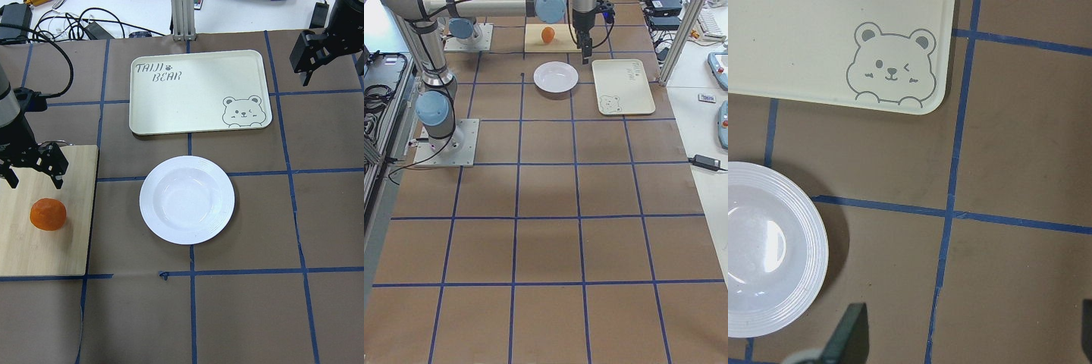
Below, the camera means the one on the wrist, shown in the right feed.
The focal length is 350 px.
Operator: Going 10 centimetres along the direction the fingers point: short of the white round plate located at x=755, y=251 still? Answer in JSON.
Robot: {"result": true}
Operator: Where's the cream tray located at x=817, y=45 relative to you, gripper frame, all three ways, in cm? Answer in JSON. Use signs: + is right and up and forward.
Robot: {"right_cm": -18.2, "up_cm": 20.7, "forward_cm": 31.6}
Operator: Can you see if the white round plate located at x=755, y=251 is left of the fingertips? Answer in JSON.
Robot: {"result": true}
